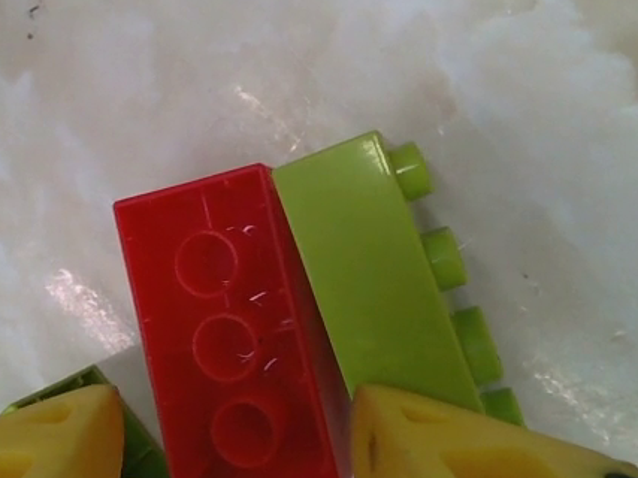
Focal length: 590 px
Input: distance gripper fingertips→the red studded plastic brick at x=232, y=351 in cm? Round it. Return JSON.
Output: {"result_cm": 2}
